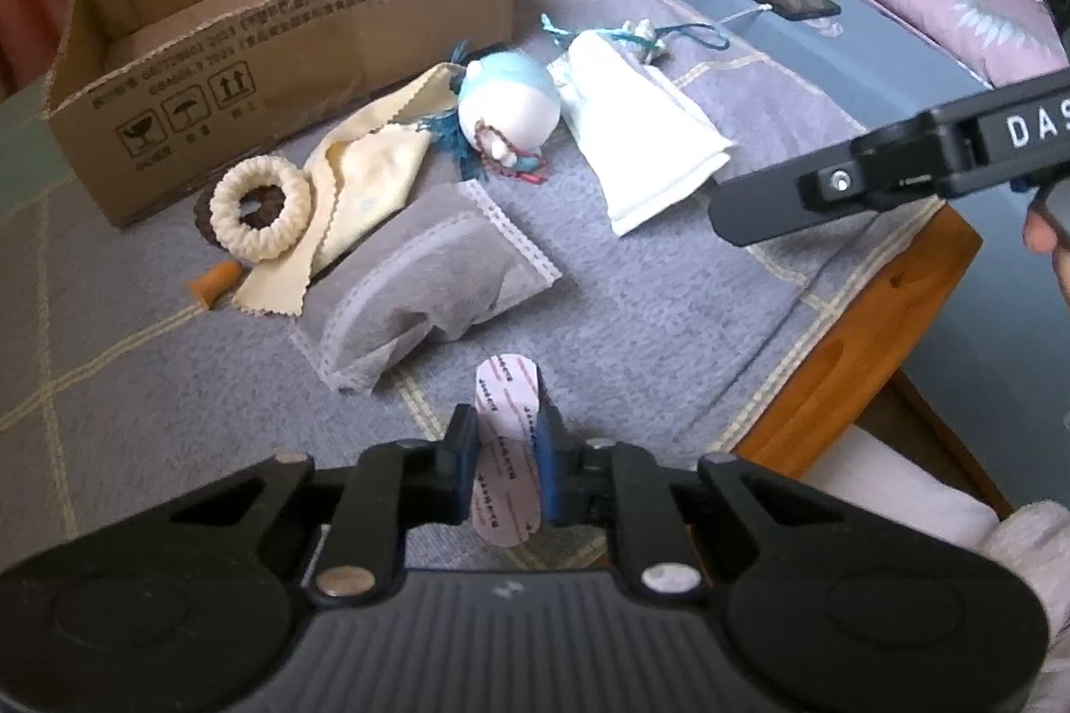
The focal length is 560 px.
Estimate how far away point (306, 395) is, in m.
0.18
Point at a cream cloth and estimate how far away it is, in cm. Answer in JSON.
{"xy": [363, 168], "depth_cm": 21.8}
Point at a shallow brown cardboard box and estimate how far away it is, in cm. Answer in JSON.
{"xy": [223, 44], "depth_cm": 20.5}
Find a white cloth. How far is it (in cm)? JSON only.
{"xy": [645, 137], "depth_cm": 22.3}
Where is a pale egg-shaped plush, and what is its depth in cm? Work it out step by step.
Position in the image: (508, 94)
Endpoints: (462, 130), (550, 77)
Size in the image = √((550 − 462)² + (130 − 77)²) = 103 px
Actual size ≈ 4.5 cm
Distance = focal length × actual size ÷ size in the image = 560 × 4.5 ÷ 103 = 24.5 cm
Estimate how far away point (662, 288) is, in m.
0.21
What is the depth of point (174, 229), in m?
0.23
